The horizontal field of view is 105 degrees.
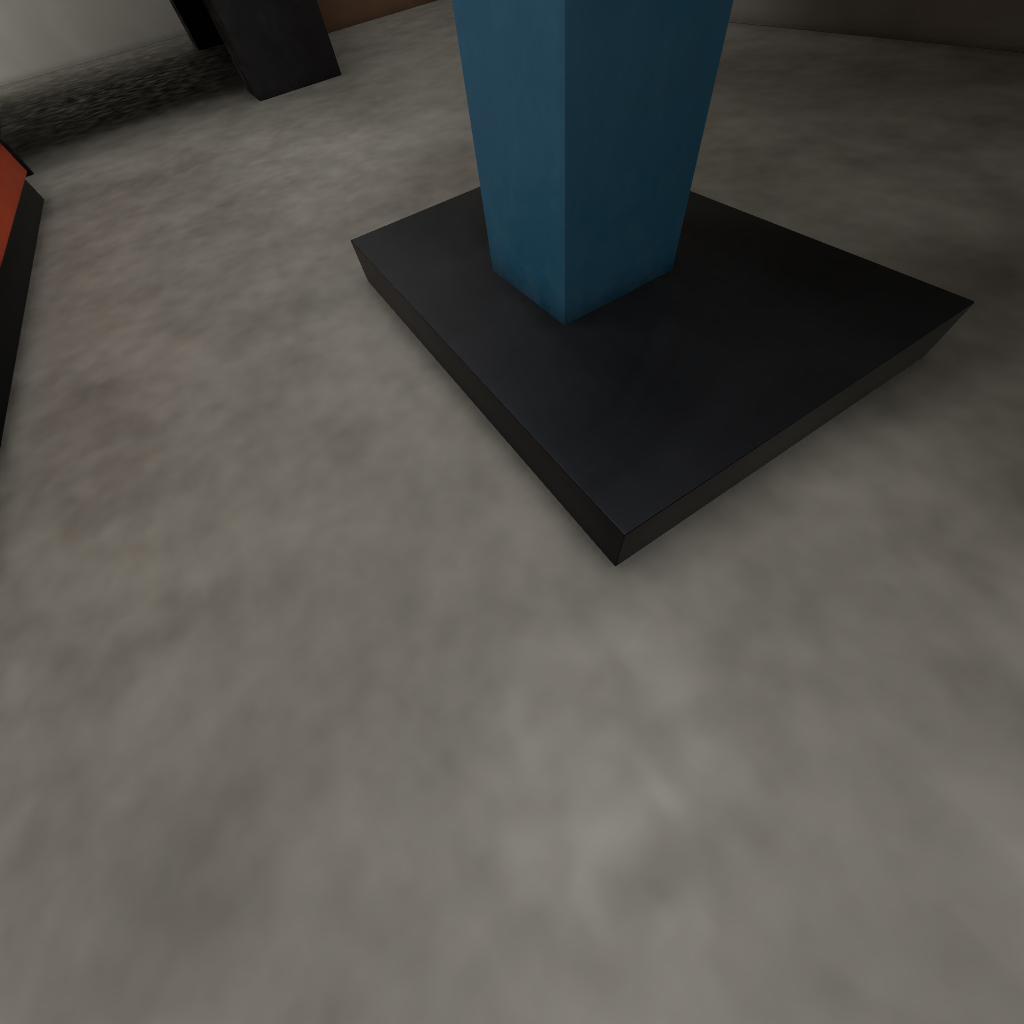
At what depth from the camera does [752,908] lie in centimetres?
29.1

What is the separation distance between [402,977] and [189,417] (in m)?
0.791

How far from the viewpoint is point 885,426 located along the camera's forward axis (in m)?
0.491

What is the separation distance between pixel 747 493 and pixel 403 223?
0.801 metres

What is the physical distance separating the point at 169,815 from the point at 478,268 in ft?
2.617

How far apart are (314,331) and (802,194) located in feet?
3.384

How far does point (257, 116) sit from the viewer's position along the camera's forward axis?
1.614 m

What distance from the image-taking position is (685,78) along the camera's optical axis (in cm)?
39.6

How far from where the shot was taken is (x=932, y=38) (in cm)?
113.4

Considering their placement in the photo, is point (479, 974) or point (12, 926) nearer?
point (479, 974)

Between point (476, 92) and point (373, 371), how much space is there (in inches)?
15.12

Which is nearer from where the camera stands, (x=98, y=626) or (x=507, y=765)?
(x=507, y=765)

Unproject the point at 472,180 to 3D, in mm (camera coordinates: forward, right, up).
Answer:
(1028, -105, 882)

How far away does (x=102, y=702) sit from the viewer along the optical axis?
1.409 feet

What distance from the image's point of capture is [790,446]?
1.596 ft

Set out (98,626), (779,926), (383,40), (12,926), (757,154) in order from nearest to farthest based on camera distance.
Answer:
(779,926)
(12,926)
(98,626)
(757,154)
(383,40)

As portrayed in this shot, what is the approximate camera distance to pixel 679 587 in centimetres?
41.9

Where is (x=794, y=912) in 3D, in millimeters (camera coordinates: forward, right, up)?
(287, 210, -298)

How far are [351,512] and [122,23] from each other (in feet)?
17.522

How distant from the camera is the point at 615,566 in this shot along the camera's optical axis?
440 millimetres

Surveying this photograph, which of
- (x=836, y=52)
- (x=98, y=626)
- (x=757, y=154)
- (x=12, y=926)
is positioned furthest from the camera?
(x=836, y=52)

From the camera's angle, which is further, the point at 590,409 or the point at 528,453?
the point at 528,453

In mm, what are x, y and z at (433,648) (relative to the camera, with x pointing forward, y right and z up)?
(417, -85, -147)
